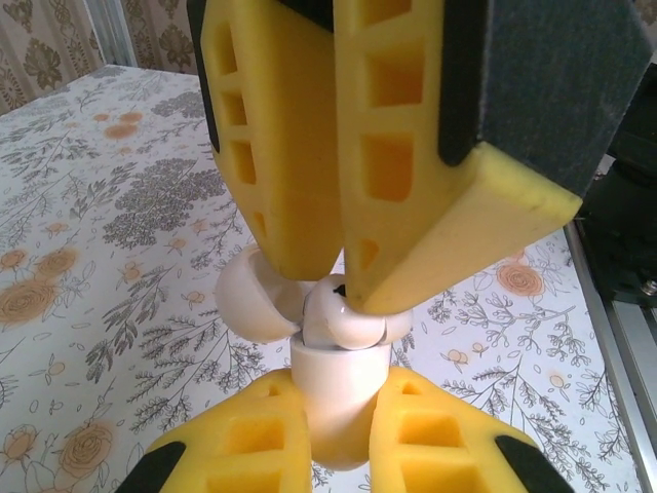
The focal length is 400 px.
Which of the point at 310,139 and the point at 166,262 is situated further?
the point at 166,262

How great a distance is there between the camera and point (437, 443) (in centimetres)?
7.0

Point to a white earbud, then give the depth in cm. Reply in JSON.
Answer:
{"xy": [344, 318], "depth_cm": 7.3}

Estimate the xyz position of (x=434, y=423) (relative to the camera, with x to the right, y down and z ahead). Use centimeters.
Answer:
(1.8, 3.1, 7.0)

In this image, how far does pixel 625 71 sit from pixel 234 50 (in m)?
0.069

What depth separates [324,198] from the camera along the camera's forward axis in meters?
0.093

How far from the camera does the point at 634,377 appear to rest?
10.96 inches

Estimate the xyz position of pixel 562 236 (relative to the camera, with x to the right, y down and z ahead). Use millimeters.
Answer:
(226, -10, 389)

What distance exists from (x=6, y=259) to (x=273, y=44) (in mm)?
371

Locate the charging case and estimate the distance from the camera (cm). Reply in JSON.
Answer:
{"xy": [339, 410], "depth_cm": 7.7}

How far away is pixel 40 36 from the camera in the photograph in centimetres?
60.2

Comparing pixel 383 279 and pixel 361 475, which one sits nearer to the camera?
pixel 383 279

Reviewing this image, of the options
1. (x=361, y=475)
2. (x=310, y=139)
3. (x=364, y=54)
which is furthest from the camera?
(x=361, y=475)

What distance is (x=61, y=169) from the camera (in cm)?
44.0

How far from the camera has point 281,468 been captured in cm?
5.6

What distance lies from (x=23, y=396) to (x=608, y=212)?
485 mm

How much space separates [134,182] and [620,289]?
0.474m

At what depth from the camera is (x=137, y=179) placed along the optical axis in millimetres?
433

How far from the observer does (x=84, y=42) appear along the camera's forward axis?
2.231ft
